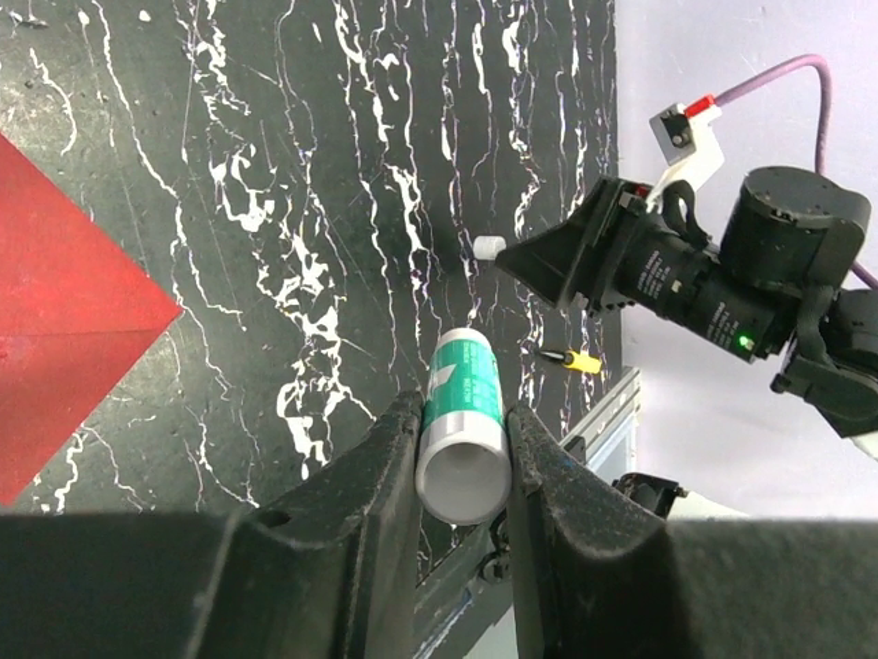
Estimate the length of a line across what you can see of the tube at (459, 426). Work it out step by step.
Physical size ≈ 1.7 cm
Endpoints: (421, 426), (504, 426)
Apparent size = 504 − 421 = 83 px
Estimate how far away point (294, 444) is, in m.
0.366
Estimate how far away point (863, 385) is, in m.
0.334
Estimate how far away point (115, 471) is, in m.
0.279
